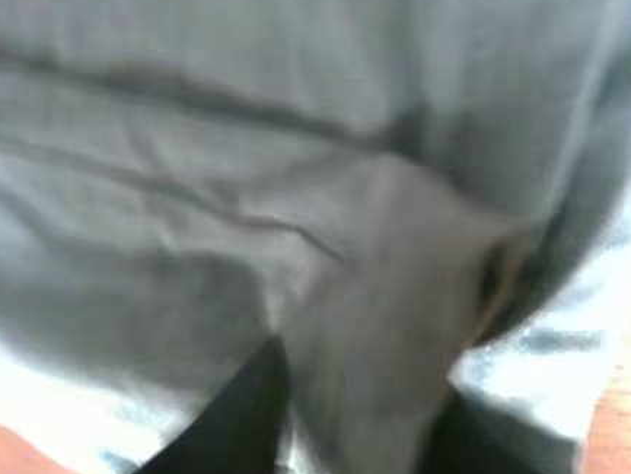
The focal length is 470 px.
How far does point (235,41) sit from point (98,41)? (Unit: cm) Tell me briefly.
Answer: I'd say 2.8 centimeters.
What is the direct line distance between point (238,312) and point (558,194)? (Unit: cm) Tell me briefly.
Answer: roughly 6.7 centimeters
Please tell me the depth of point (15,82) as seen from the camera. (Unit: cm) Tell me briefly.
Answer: About 9.9 centimeters from the camera.
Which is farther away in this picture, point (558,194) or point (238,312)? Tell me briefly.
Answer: The farther one is point (238,312).
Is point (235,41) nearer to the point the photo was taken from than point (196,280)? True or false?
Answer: true
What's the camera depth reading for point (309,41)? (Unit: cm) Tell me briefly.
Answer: The camera is 7.6 centimeters from point (309,41).
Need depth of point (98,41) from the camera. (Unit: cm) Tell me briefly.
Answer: Roughly 8.9 centimeters from the viewpoint.
